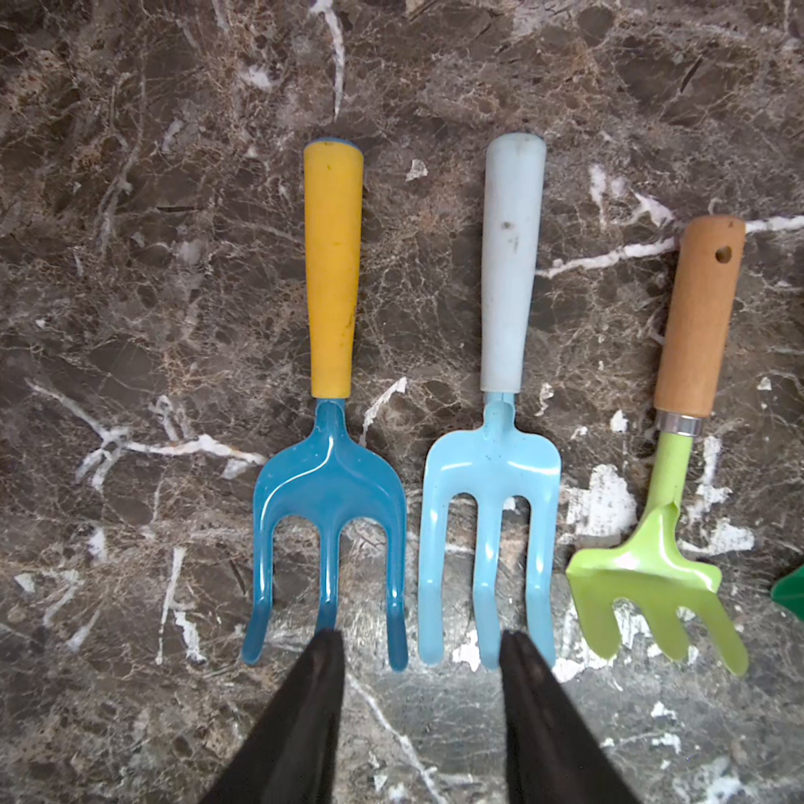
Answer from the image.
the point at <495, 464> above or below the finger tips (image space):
above
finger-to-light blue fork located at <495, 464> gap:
4.6 inches
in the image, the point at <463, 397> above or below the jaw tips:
above
